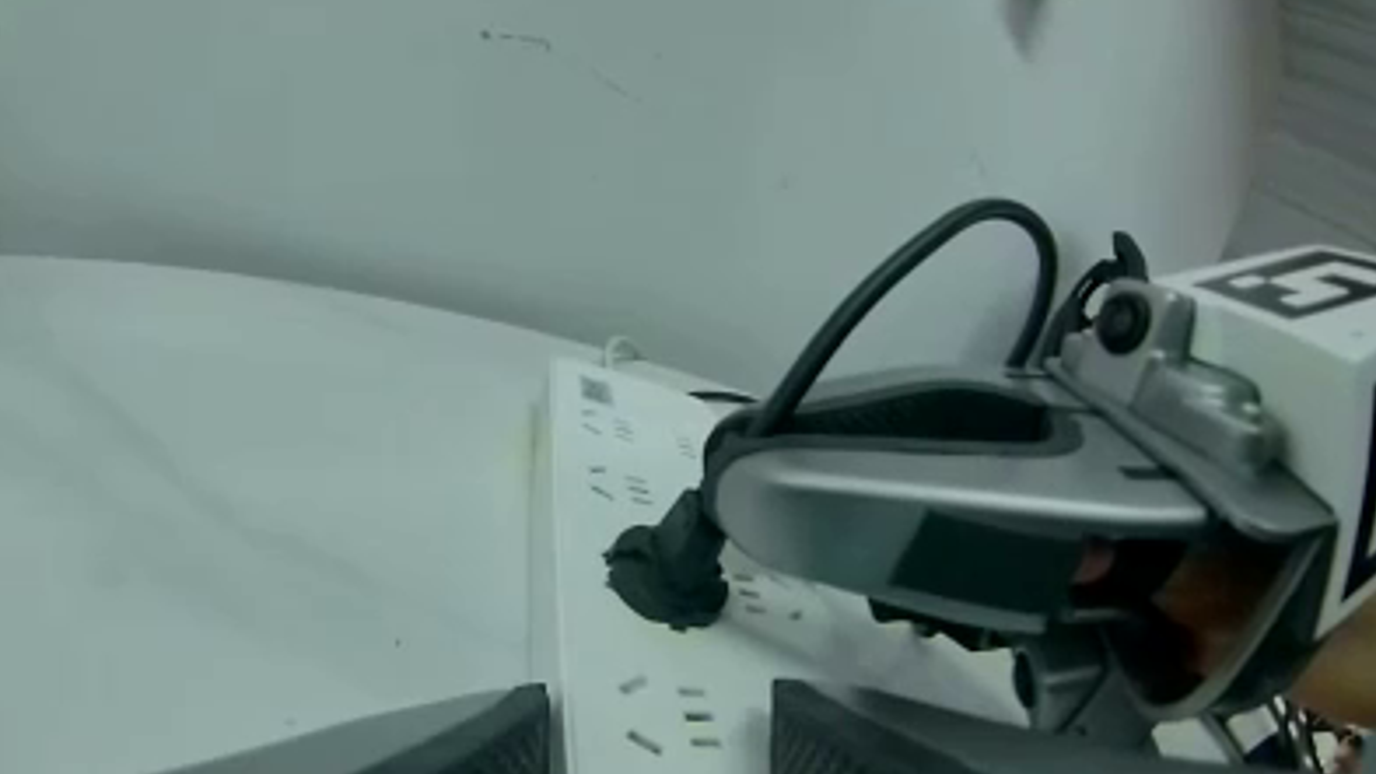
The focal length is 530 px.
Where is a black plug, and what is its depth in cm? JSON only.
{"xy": [666, 569], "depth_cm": 12.0}
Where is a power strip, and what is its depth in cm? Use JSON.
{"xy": [656, 716], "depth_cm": 10.3}
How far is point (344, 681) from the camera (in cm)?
11.6
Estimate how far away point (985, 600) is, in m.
0.096
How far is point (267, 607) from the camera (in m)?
0.121
